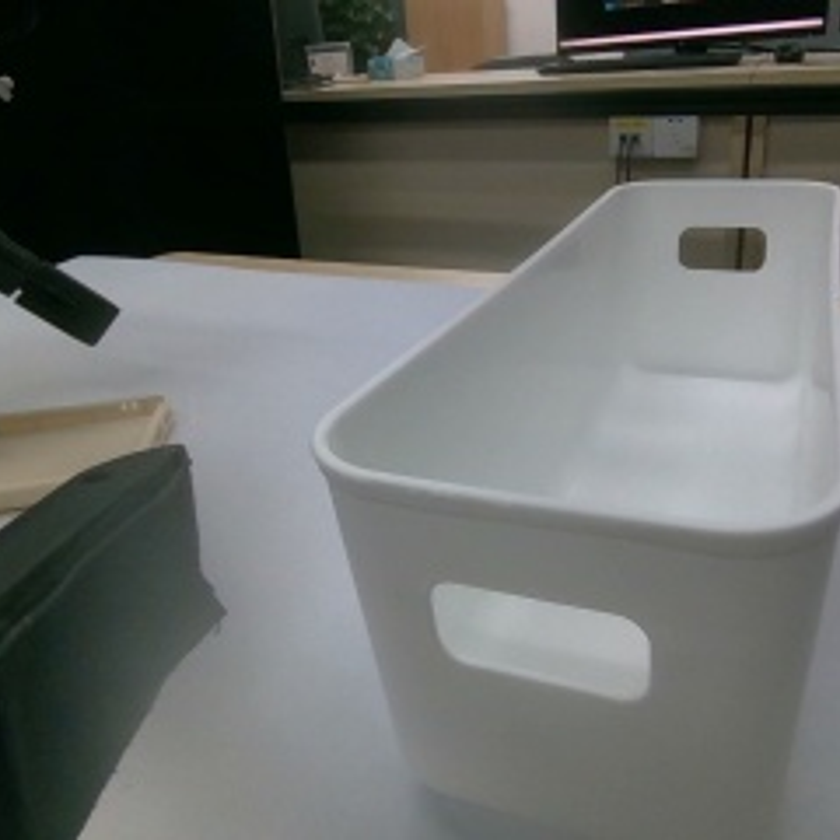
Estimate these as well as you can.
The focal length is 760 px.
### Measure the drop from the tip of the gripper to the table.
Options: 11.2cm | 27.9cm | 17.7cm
11.2cm

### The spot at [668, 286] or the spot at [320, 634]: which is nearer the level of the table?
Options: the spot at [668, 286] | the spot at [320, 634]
the spot at [320, 634]

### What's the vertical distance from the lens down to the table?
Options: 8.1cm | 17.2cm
17.2cm

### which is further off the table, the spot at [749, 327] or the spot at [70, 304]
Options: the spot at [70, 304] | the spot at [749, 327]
the spot at [70, 304]

